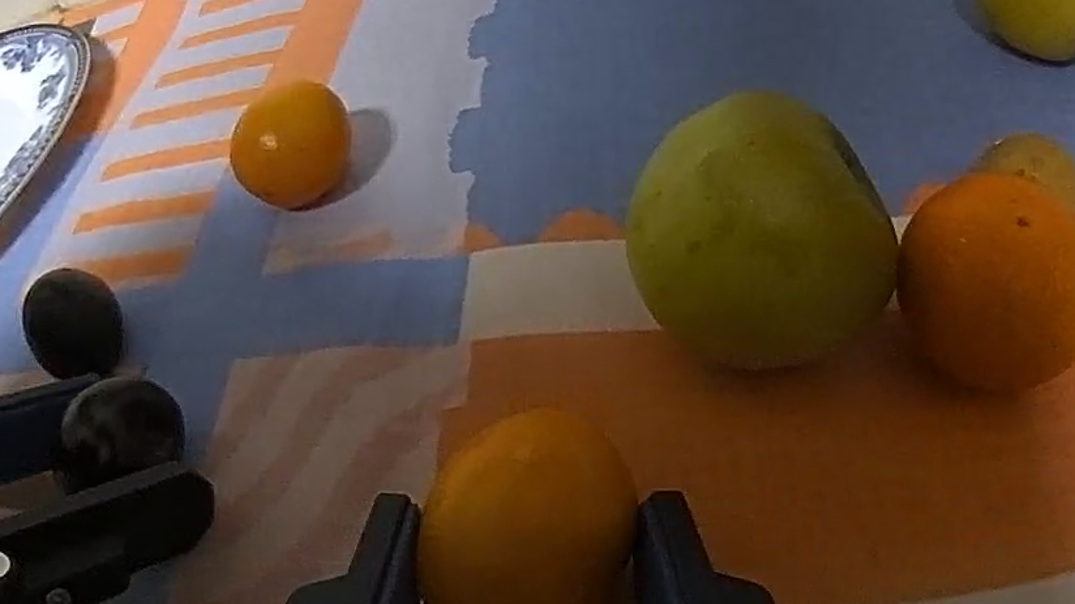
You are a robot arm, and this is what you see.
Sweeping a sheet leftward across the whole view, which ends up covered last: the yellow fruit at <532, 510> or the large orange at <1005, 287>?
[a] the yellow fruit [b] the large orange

[a] the yellow fruit

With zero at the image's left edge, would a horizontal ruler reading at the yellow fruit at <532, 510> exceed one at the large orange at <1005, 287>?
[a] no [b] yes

[a] no

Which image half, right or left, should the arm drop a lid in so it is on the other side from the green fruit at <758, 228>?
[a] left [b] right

[a] left

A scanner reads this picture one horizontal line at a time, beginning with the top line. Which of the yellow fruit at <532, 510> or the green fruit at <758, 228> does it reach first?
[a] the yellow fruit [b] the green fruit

[b] the green fruit

